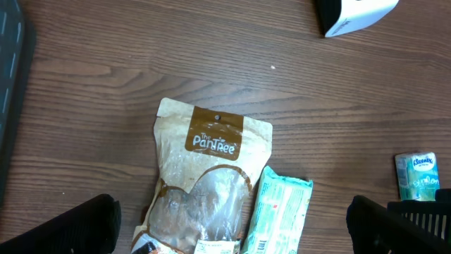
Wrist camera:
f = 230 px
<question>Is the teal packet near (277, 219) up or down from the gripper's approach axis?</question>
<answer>down</answer>
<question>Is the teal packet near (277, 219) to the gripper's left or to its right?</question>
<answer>right</answer>
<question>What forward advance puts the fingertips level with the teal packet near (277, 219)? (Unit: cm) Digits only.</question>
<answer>15.1</answer>
